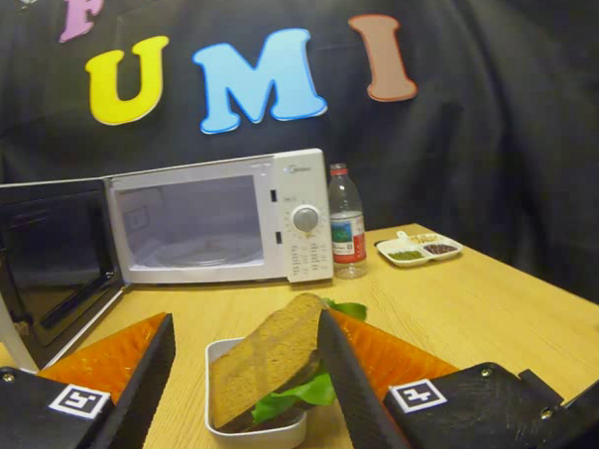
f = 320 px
Question: the depth at the spot at pixel x=361, y=337? In centimetres, please. Format: JSON
Answer: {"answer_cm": 12.2}

Question: How much deeper does the spot at pixel x=236, y=25 sit in the image than the spot at pixel x=180, y=292? In centimetres, please. Format: JSON
Answer: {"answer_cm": 22.9}

Question: Distance of the spot at pixel x=490, y=112 from the lens? In centimetres, please. Format: JSON
Answer: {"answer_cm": 75.9}

Question: Let me know the depth of the spot at pixel x=410, y=92. In centimetres, please. Format: JSON
Answer: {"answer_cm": 79.0}

Question: Is the gap between the camera and the spot at pixel x=419, y=121 smaller than 130 cm? Format: JSON
Answer: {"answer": true}

Question: How far does the camera sit from the spot at pixel x=149, y=56? In centimetres, please. Format: JSON
Answer: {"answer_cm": 78.3}

